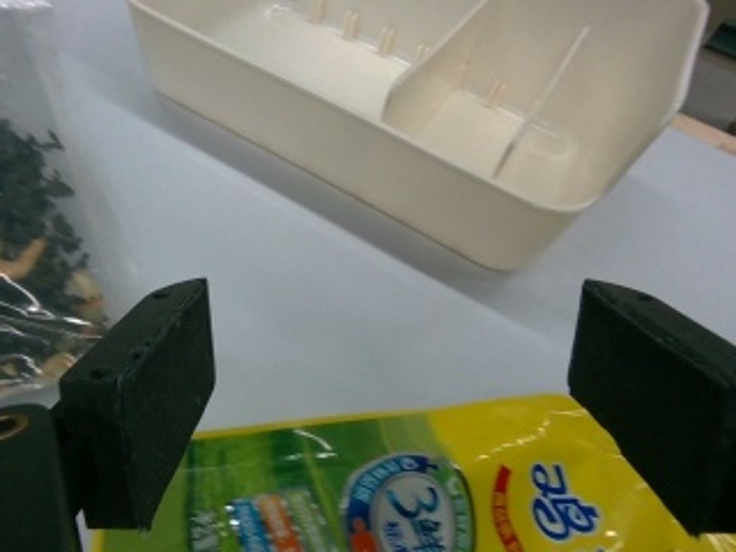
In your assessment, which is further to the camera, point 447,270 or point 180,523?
point 447,270

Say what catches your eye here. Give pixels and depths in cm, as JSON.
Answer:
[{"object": "pouch", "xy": [415, 484], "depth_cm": 14.0}]

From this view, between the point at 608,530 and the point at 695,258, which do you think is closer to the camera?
the point at 608,530

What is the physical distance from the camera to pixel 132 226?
0.198 meters

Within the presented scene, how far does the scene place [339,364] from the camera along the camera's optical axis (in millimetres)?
181

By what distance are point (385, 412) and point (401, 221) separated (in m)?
0.096

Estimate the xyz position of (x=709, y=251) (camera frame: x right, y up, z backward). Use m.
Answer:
(0.179, 0.013, -0.267)

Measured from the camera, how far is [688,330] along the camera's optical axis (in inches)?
3.12

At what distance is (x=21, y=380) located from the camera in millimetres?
143

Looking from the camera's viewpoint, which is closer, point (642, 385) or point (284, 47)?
point (642, 385)

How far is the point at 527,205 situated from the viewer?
181mm

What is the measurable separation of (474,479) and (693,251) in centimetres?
19.4

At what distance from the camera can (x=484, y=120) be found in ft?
0.950

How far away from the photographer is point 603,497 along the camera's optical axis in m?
0.160

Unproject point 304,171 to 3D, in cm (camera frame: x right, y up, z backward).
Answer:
(-3.0, 5.0, -23.9)

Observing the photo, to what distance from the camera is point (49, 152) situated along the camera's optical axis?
198 mm

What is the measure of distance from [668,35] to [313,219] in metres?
0.178

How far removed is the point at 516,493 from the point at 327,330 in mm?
83
